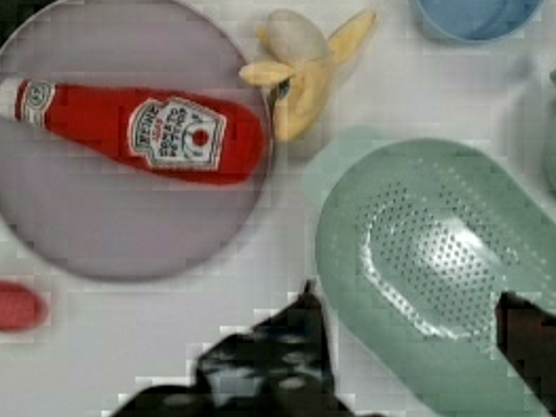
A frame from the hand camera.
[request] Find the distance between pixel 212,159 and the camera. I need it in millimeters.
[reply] 518 mm
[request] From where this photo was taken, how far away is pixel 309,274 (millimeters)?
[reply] 595 mm
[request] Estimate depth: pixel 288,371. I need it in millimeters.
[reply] 114 mm
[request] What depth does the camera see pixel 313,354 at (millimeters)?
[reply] 124 mm
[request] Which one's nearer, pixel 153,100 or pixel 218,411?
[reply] pixel 218,411
